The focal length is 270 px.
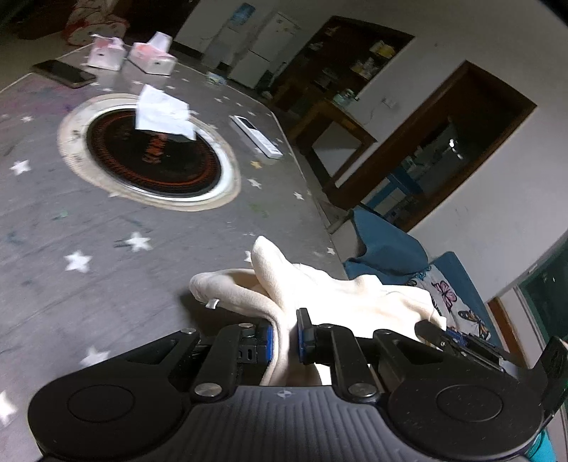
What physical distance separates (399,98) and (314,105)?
3.301 feet

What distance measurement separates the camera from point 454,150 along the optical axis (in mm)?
3086

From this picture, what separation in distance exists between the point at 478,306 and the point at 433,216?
0.769 metres

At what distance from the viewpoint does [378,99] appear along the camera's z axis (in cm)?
233.3

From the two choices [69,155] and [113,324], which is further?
[69,155]

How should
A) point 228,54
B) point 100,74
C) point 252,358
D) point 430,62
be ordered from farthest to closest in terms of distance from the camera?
point 228,54, point 430,62, point 100,74, point 252,358

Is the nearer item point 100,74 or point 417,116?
point 100,74

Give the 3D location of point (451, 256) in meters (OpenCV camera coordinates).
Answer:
(1.073, 0.044, 1.467)

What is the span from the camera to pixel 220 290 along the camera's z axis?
6.75 inches

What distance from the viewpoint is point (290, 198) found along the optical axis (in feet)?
1.661

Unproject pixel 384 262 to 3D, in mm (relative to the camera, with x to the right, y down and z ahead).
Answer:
(503, 63, 1280)

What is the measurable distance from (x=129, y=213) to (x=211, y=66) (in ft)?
15.325

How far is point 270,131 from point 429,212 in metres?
1.540

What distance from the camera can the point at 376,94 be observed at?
2359mm

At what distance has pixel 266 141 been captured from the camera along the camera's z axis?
23.18 inches

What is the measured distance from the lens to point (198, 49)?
333.0cm

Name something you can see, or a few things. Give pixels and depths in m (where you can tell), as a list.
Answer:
- grey star-patterned table [71, 220]: 0.191 m
- cream garment [319, 288]

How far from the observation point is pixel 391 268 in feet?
4.442
